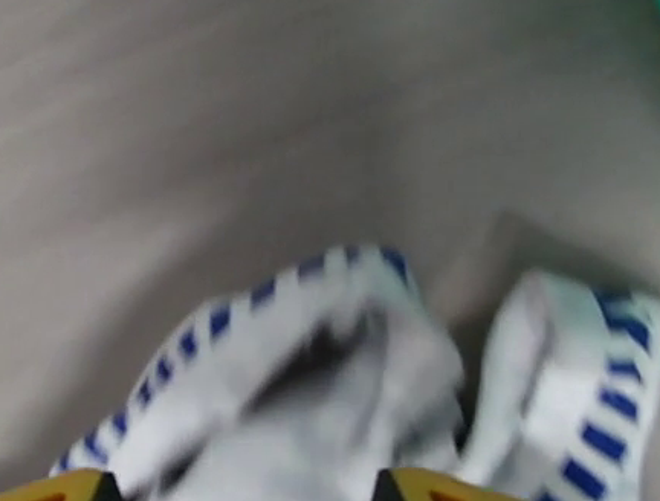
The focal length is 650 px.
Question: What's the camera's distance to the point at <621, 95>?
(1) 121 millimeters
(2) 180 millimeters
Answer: (1) 121 millimeters

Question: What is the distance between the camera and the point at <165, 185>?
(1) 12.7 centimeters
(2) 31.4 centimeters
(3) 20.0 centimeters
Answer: (1) 12.7 centimeters

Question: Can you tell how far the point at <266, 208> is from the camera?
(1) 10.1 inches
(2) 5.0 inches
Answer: (2) 5.0 inches

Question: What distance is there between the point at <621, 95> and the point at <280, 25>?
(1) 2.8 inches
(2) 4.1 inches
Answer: (1) 2.8 inches

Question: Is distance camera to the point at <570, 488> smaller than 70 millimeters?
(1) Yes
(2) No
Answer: (2) No

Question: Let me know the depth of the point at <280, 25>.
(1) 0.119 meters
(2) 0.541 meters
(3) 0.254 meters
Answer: (1) 0.119 meters

